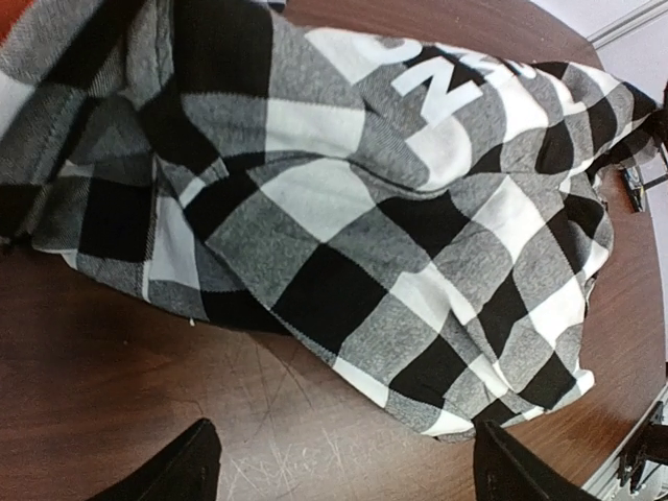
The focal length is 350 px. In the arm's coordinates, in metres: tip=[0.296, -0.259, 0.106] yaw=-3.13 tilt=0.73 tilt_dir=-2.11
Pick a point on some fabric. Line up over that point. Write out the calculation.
Fabric: at (379, 198)
Going straight down, the gripper lands at: (269, 385)
Offset right in the picture ≈ 0.042 m
Offset up in the picture ≈ 0.098 m
Picture right, in the arm's axes = (cos(yaw), sin(yaw)) = (cos(-3.13), sin(-3.13)) = (-1.000, -0.012)
Picture up, in the arm's axes = (-sin(yaw), cos(yaw)) = (0.012, -1.000)
Move = offset right · picture right + offset up · picture up = 0.042 · (-1.000, -0.012) + 0.098 · (0.012, -1.000) = (-0.041, -0.099) m
New position = tip + move = (0.296, -0.259) + (-0.041, -0.099) = (0.255, -0.358) m
Length of the move = √((-0.041)² + (-0.099)²) = 0.107 m
Already lined up (within 0.02 m)? 0.107 ≥ 0.02, so no
